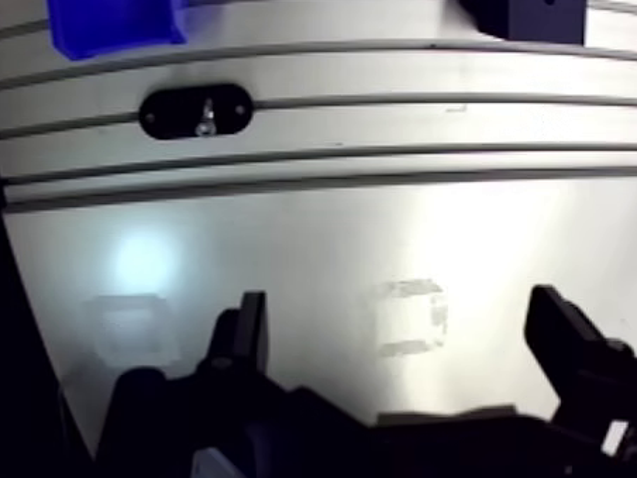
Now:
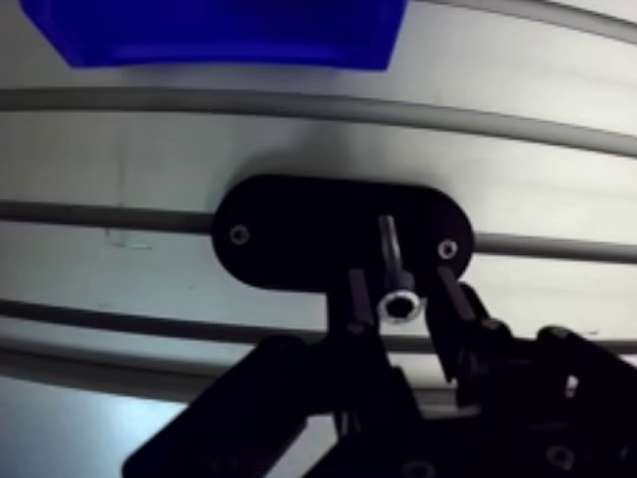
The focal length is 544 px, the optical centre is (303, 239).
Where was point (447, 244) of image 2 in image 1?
[239, 107]
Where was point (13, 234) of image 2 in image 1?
[50, 139]
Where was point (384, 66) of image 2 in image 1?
[183, 41]
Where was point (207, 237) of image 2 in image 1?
[138, 122]
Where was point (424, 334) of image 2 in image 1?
[247, 154]
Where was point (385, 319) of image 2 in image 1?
[204, 137]
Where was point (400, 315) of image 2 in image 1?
[209, 135]
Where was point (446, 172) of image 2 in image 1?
[239, 75]
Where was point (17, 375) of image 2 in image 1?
[58, 209]
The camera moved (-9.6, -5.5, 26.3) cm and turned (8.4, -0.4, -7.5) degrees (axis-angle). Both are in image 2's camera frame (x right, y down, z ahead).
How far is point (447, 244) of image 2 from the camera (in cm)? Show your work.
Same point in image 1: (239, 107)
Lens distortion: small
Without the rotation = (239, 107) rotated by (-8.4, 0.4, 7.5) degrees = (257, 182)
Disparity in x = 257 - 447 = -190 px
Pixels from centre = 257 - 303 = -46 px
Depth = (focal length * move right - pixels from centre * move ahead) / disparity = (544 * (-9.6) - (-46) * 26.3) / (-190) = (-5222.4 - (-1209.8)) / (-190) = -4012.6 / (-190) = 21.1 cm
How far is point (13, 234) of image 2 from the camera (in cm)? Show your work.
Same point in image 1: (50, 139)
Lens distortion: too large to triangulate
Estimated depth ≈ 22.2 cm
